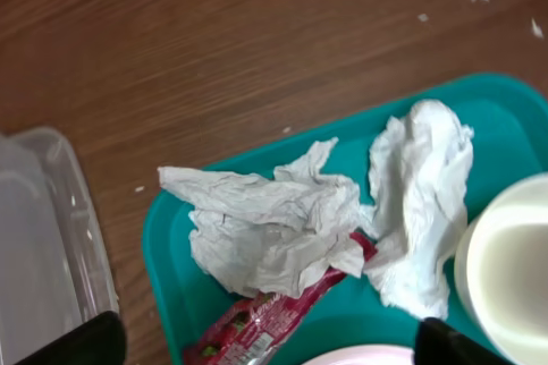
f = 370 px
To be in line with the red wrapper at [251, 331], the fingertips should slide 1.1 centimeters left.
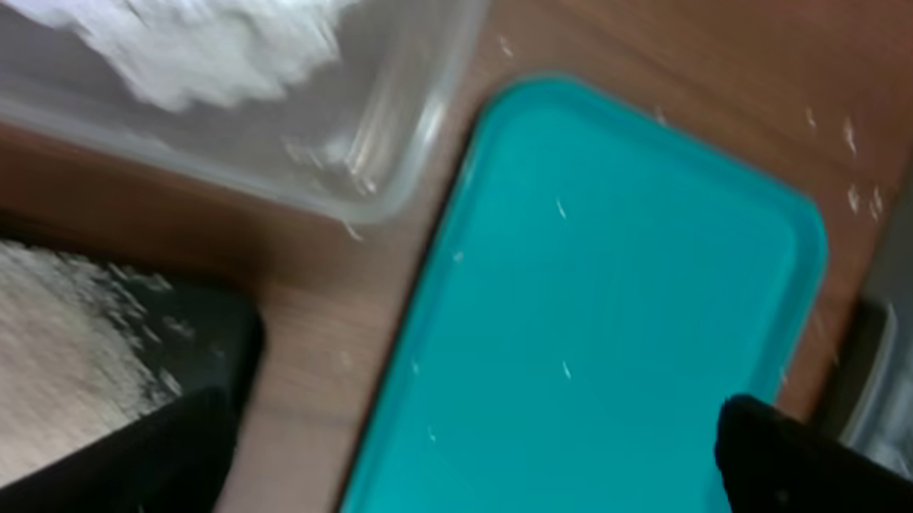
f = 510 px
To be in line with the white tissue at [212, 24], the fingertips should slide 12.0 centimeters left.
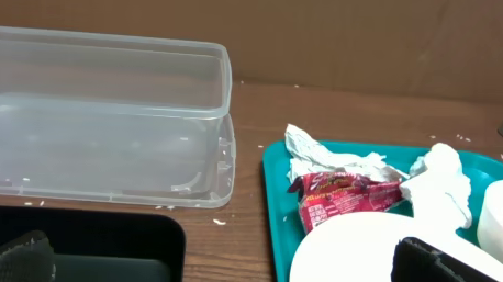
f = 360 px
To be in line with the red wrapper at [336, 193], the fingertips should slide 10.6 centimeters right.
